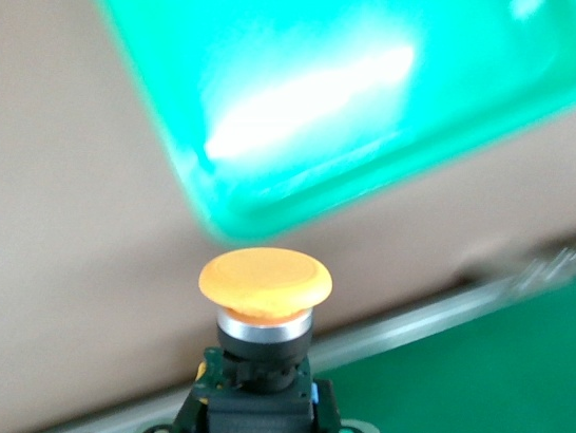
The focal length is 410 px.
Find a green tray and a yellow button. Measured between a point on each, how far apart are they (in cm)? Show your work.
Green tray: at (293, 108), depth ≈ 25.2 cm
Yellow button: at (265, 285), depth ≈ 12.9 cm
Difference in the image plane ≈ 10.1 cm
Depth difference = 25.2 - 12.9 = 12.3 cm
Distance = √(difference in the image plane² + depth difference²) = √(10.1² + 12.3²) = 15.9 cm
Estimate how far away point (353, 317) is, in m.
0.276
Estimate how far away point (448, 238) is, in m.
0.268
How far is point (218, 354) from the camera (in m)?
0.147
